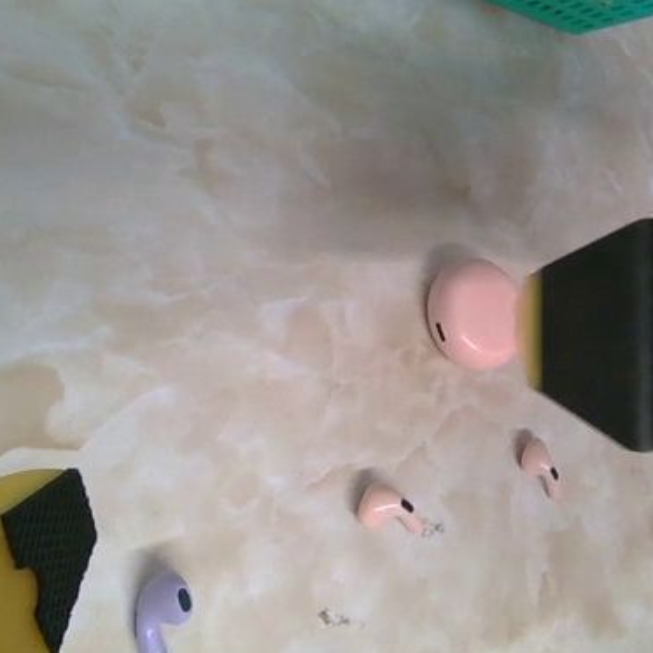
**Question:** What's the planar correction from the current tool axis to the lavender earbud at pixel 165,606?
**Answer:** Left by 6.8 centimeters, down by 9.9 centimeters.

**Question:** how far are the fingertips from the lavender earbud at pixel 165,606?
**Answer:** 13.4 centimeters.

